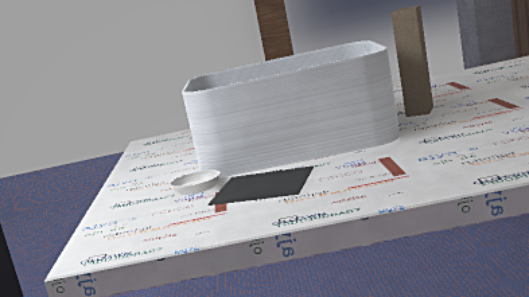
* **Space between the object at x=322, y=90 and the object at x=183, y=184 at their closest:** 0.006 metres
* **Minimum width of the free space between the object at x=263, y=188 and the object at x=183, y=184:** 0.011 metres
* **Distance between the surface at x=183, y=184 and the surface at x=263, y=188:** 0.133 metres
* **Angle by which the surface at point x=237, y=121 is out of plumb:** 0°
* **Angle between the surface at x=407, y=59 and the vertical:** 0°
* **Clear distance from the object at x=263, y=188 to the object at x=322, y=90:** 0.015 metres
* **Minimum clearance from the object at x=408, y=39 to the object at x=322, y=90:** 0.028 metres
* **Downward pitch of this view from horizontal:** 12°
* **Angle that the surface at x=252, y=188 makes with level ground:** 0°
